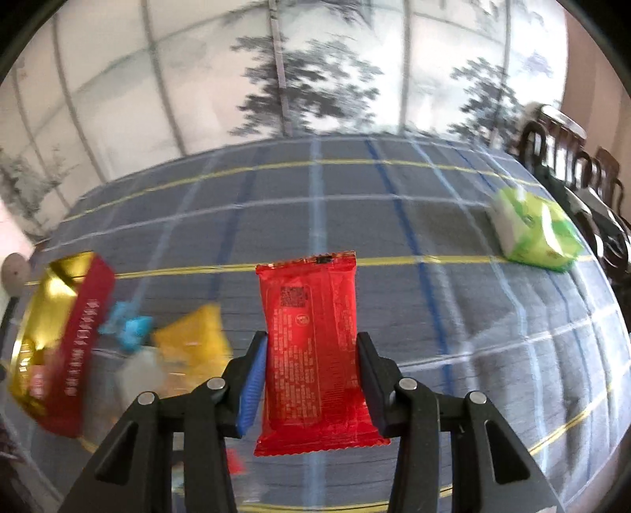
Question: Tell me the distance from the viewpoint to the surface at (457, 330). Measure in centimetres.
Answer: 18.0

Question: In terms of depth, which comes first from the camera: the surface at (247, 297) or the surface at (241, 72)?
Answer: surface at (247, 297)

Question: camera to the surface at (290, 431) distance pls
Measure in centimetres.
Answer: 9.1

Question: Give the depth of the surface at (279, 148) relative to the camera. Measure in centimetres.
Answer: 42.1

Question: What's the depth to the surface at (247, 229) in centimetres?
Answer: 27.8

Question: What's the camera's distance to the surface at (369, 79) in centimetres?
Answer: 68.5

